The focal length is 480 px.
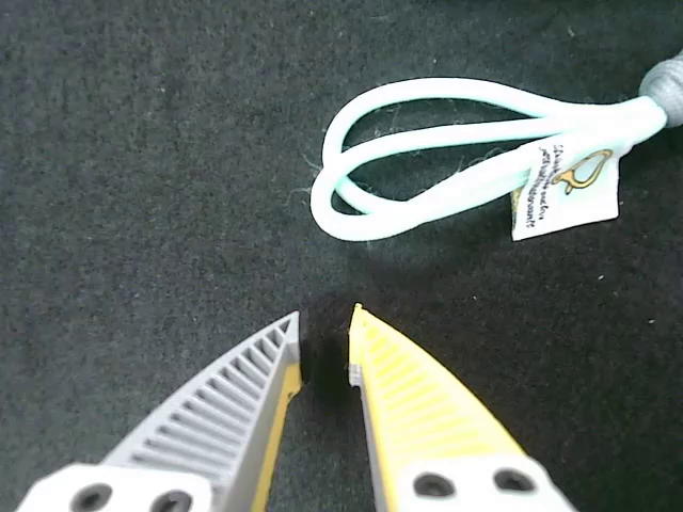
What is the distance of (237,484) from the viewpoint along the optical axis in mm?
77

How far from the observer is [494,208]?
0.440 feet

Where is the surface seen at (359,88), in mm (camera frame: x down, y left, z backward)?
(-45, -8, -136)

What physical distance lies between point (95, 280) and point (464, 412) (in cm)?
10.1

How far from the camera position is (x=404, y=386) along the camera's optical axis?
0.317 feet

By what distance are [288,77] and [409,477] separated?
0.106 m

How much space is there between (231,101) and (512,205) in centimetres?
8.2

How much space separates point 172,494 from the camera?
69mm

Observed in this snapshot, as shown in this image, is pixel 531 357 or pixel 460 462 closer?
pixel 460 462

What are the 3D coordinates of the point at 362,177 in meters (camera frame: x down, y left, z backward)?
(-0.020, -0.009, -0.135)

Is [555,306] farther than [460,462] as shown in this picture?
Yes

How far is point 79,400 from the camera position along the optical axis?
13.3 cm

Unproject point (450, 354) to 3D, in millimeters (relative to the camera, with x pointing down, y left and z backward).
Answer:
(29, -33, -132)

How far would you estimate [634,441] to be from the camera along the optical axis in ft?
0.429

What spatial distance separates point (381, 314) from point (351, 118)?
0.177ft

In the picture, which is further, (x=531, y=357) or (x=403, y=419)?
(x=531, y=357)

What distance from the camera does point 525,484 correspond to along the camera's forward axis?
72 millimetres

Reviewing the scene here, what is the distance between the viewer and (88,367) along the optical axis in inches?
5.23

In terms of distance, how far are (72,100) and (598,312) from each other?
15.6 cm

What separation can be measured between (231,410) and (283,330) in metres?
0.031

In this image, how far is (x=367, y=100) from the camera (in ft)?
0.433
